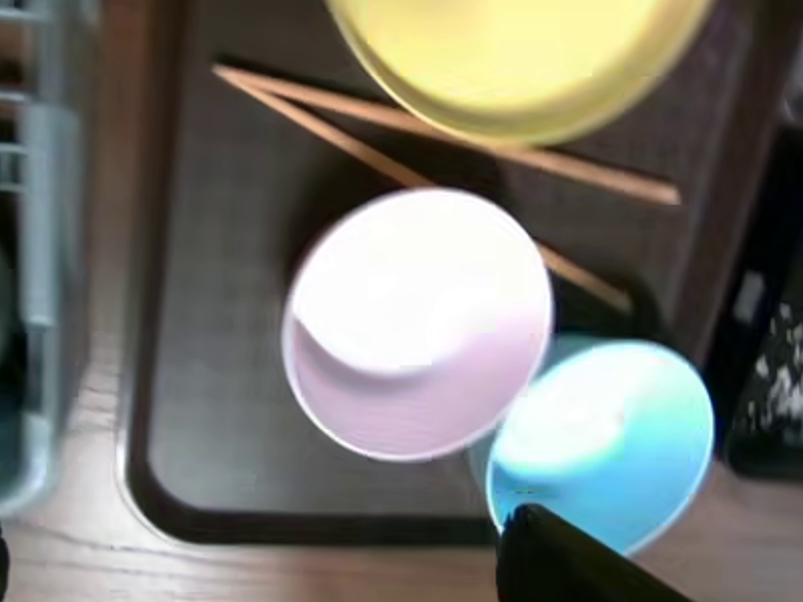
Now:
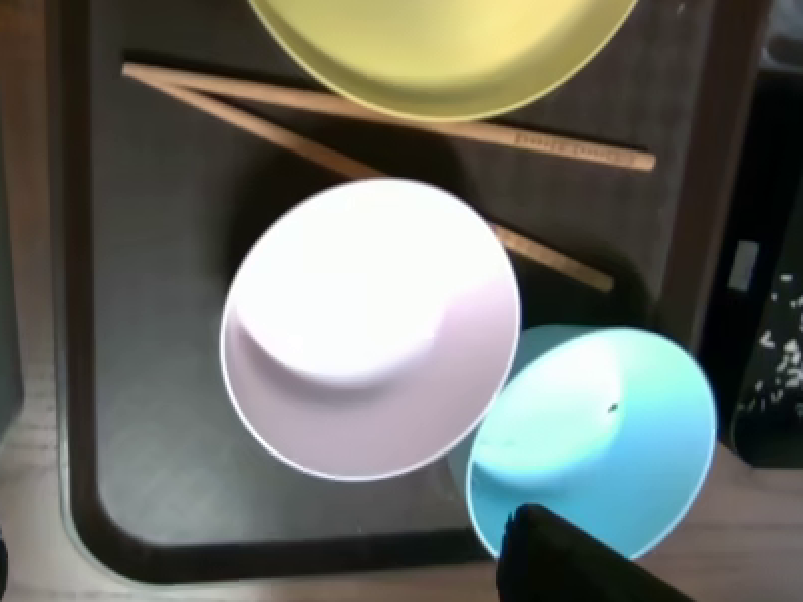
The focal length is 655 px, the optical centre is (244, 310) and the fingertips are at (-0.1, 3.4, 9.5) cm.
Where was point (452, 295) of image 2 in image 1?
[493, 301]
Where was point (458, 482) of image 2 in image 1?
[477, 472]
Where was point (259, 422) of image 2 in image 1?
[313, 401]
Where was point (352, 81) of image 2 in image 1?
[418, 99]
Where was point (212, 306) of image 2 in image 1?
[273, 293]
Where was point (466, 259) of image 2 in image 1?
[509, 270]
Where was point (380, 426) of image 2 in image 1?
[414, 413]
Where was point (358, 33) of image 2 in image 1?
[429, 56]
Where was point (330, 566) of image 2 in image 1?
[347, 540]
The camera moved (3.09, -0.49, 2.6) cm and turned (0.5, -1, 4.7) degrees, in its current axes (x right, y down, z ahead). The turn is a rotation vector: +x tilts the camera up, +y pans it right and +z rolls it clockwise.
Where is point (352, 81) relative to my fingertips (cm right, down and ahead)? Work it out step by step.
Same point in image 1: (418, 99)
Lens distortion: small
With the camera's turn undone = (418, 99) rotated by (-0.5, 1, -4.7) degrees = (412, 90)
Parallax in x = 412 - 352 = 60 px
Pixels from centre = 412 - 244 = 168 px
Depth = (focal length · move right - pixels from centre · move ahead) / parallax = (655 · 3.09 - 168 · 2.6) / 60 = (2023.95 - 436.8) / 60 = 1587.15 / 60 = 26.5 cm
Right of the camera = (x - centre x) · depth / focal length = (352 - 244) · 26.5 / 655 = 4.4 cm
Down from the camera = (y - centre y) · depth / focal length = (81 - 310) · 26.5 / 655 = -9.3 cm
From the fingertips = (right, down, depth) - fingertips = (4.4, -9.3, 26.5) - (-0.1, 3.4, 9.5) = (4.5, -12.7, 17.0) cm
Is that point where the fingertips would close? no
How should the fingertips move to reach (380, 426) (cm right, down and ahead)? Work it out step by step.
Same point in image 1: (414, 413)
Lens distortion: small
With the camera's turn undone = (414, 413) rotated by (-0.5, 1, -4.7) degrees = (435, 405)
Parallax in x = 435 - 380 = 55 px
Pixels from centre = 435 - 244 = 191 px
Depth = (focal length · move right - pixels from centre · move ahead) / parallax = (655 · 3.09 - 191 · 2.6) / 55 = (2023.95 - 496.6) / 55 = 1527.35 / 55 = 27.8 cm
Right of the camera = (x - centre x) · depth / focal length = (380 - 244) · 27.8 / 655 = 5.8 cm
Down from the camera = (y - centre y) · depth / focal length = (426 - 310) · 27.8 / 655 = 4.9 cm
From the fingertips = (right, down, depth) - fingertips = (5.8, 4.9, 27.8) - (-0.1, 3.4, 9.5) = (5.9, 1.5, 18.3) cm
Is that point where the fingertips would close? no
